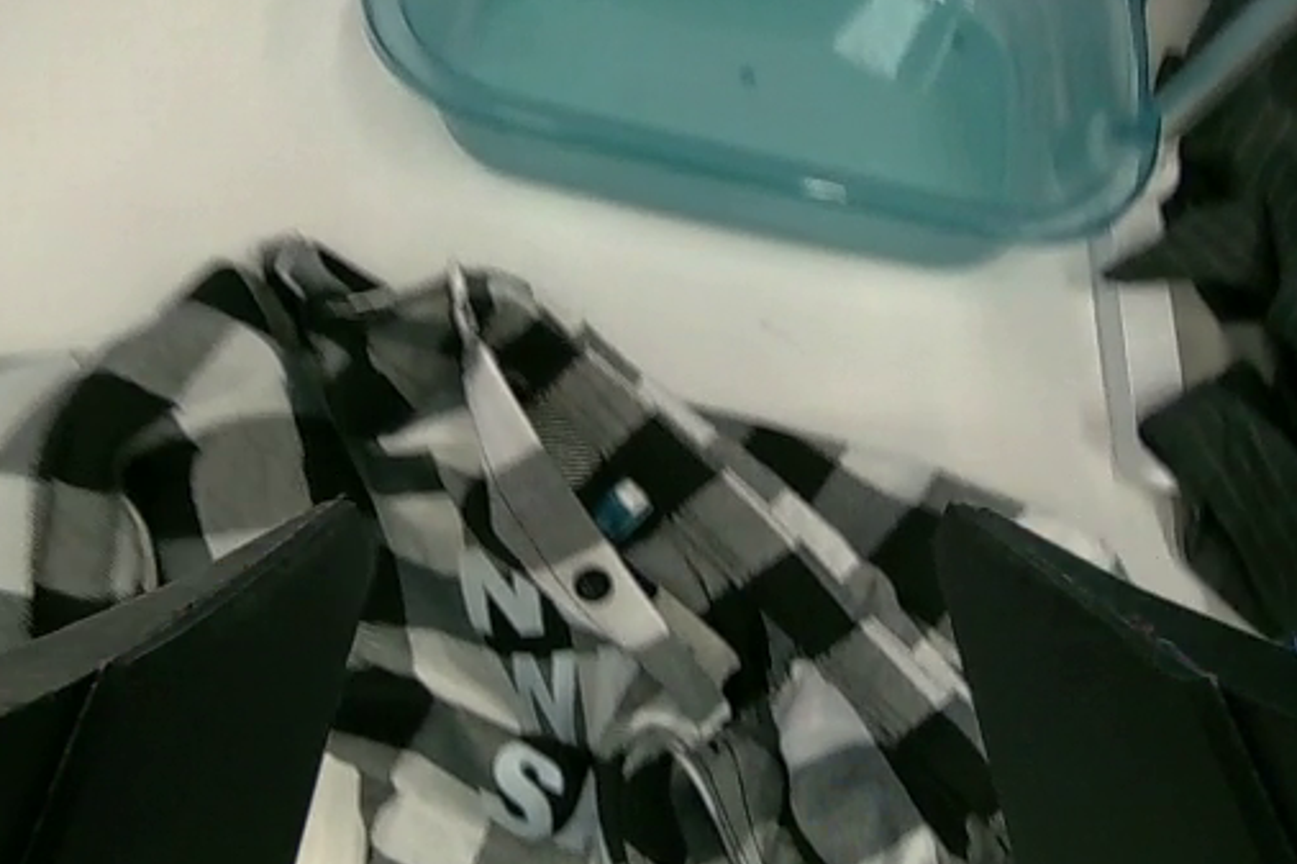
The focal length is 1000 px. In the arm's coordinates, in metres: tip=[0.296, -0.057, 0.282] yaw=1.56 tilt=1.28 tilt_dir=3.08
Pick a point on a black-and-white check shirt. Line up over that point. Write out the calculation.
Black-and-white check shirt: at (616, 626)
Going straight down, the gripper lands at: (553, 718)
Error right in the image ≈ 0.014 m
Error up in the image ≈ 0.019 m
Image right, in the arm's axes = (cos(yaw), sin(yaw)) = (cos(1.56), sin(1.56)) = (0.011, 1.000)
Image up, in the arm's axes = (-sin(yaw), cos(yaw)) = (-1.000, 0.011)
Move = error right * image right + error up * image up = 0.014 * (0.011, 1.000) + 0.019 * (-1.000, 0.011) = (-0.019, 0.014) m
New position = tip + move = (0.296, -0.057) + (-0.019, 0.014) = (0.277, -0.043) m
Length of the move = sqrt((-0.019)^2 + 0.014^2) = 0.024 m
Lined up to begin with (within 0.02 m)? 0.024 >= 0.02, so no
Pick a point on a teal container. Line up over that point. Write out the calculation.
Teal container: at (424, 14)
Going straight down, the gripper lands at: (553, 718)
Error right in the image ≈ -0.077 m
Error up in the image ≈ 0.304 m
Image right, in the arm's axes = (cos(yaw), sin(yaw)) = (cos(1.56), sin(1.56)) = (0.011, 1.000)
Image up, in the arm's axes = (-sin(yaw), cos(yaw)) = (-1.000, 0.011)
Move = error right * image right + error up * image up = -0.077 * (0.011, 1.000) + 0.304 * (-1.000, 0.011) = (-0.305, -0.074) m
New position = tip + move = (0.296, -0.057) + (-0.305, -0.074) = (-0.009, -0.131) m
Length of the move = sqrt((-0.305)^2 + (-0.074)^2) = 0.314 m
Lined up to begin with (within 0.02 m)? 0.314 >= 0.02, so no
